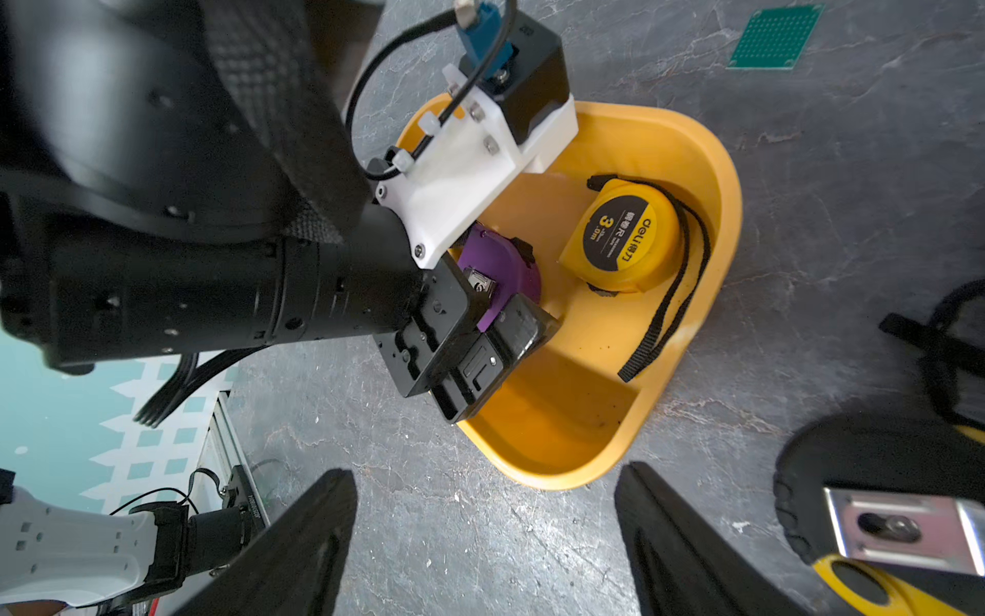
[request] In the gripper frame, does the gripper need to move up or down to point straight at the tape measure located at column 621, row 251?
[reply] Move up.
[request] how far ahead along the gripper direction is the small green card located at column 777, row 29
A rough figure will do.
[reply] 16 centimeters more.
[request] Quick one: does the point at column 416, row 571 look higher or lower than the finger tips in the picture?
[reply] The point at column 416, row 571 is lower in the picture.
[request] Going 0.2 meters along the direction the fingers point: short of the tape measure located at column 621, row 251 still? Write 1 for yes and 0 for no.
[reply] 0
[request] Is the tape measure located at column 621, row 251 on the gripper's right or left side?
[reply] That's right.
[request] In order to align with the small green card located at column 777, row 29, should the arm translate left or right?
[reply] right
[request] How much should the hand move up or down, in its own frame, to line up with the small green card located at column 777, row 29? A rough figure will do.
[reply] It's 12 centimeters up.
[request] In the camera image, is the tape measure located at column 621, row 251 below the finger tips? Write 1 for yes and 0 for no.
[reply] 0.
